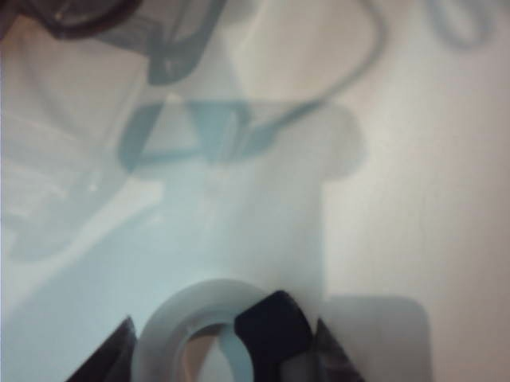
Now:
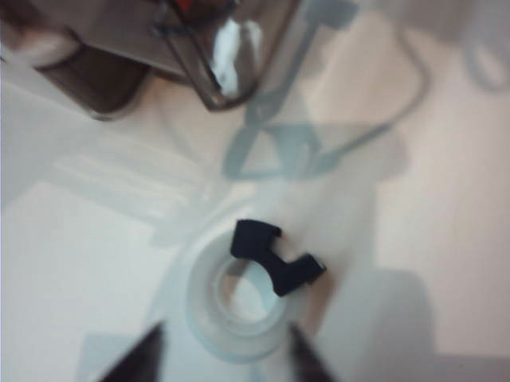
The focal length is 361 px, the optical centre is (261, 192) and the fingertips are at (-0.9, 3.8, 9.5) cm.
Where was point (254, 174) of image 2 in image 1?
[161, 155]
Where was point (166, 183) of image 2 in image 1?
[33, 168]
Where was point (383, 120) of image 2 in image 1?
[331, 85]
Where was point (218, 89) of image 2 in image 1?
[62, 2]
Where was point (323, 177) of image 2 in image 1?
[255, 161]
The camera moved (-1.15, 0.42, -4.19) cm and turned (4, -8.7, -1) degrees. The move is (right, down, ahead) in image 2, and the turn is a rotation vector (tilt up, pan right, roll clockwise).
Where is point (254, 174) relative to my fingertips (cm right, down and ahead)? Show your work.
In image 1: (161, 155)
Lens distortion: small
Without the rotation = (161, 155) rotated by (-4, 8.7, 1) degrees = (219, 180)
Parallax in x = 219 - 254 = -35 px
Pixels from centre = 219 - 261 = -42 px
Depth = (focal length · move right - pixels from centre · move ahead) / parallax = (361 · (-1.15) - (-42) · (-4.19)) / (-35) = (-415.15 - 175.98) / (-35) = -591.13 / (-35) = 16.9 cm
Right of the camera = (x - centre x) · depth / focal length = (254 - 261) · 16.9 / 361 = -0.3 cm
Down from the camera = (y - centre y) · depth / focal length = (174 - 192) · 16.9 / 361 = -0.8 cm
From the fingertips = (right, down, depth) - fingertips = (-0.3, -0.8, 16.9) - (-0.9, 3.8, 9.5) = (0.6, -4.6, 7.4) cm
Between the fingers? no
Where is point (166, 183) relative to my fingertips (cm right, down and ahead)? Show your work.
In image 1: (33, 168)
Lens distortion: small
Without the rotation = (33, 168) rotated by (-4, 8.7, 1) degrees = (104, 191)
Parallax in x = 104 - 166 = -62 px
Pixels from centre = 104 - 261 = -157 px
Depth = (focal length · move right - pixels from centre · move ahead) / parallax = (361 · (-1.15) - (-157) · (-4.19)) / (-62) = (-415.15 - 657.83) / (-62) = -1072.98 / (-62) = 17.3 cm
Right of the camera = (x - centre x) · depth / focal length = (166 - 261) · 17.3 / 361 = -4.6 cm
Down from the camera = (y - centre y) · depth / focal length = (183 - 192) · 17.3 / 361 = -0.4 cm
From the fingertips = (right, down, depth) - fingertips = (-4.6, -0.4, 17.3) - (-0.9, 3.8, 9.5) = (-3.7, -4.2, 7.8) cm
Between the fingers? no
